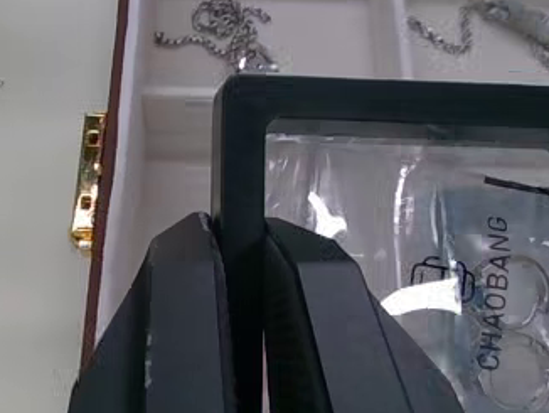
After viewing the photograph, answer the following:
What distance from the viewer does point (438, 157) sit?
0.11 metres

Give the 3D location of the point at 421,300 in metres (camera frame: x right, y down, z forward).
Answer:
(0.023, 0.015, 0.109)

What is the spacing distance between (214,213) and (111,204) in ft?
0.19

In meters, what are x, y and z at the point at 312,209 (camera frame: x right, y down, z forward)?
(0.006, 0.001, 0.107)

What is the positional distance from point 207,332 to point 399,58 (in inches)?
6.04

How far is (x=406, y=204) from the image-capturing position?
110 mm

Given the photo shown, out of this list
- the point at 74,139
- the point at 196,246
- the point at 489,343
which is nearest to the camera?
the point at 196,246

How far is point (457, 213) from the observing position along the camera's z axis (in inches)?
4.37

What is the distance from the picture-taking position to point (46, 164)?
0.681ft

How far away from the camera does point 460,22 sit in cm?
23.7

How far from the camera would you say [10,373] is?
0.606 feet

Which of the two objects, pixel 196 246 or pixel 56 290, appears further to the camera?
pixel 56 290

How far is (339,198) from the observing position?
0.354 ft

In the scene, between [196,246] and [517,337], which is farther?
[517,337]

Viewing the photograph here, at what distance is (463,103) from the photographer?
106mm

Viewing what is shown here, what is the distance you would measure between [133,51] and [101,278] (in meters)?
0.06

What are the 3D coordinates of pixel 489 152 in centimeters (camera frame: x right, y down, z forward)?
(3.5, -0.9, 11.2)

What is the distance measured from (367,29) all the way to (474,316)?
0.14 m

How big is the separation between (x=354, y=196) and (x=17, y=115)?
147 millimetres

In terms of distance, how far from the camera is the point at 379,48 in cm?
22.0

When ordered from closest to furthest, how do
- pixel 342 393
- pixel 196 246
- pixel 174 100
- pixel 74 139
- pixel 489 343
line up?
1. pixel 342 393
2. pixel 196 246
3. pixel 489 343
4. pixel 174 100
5. pixel 74 139

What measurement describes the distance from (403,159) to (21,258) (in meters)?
0.13

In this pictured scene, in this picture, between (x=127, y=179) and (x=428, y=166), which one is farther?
(x=127, y=179)
